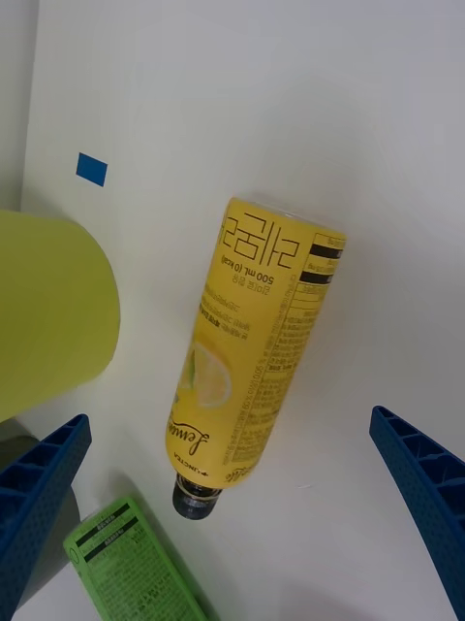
To pick up the yellow bottle at column 254, row 349, how wide is it across? A rough figure will do.
Roughly 6cm

What's the camera depth reading for the yellow bottle at column 254, row 349? A rough figure will do.
Roughly 19cm

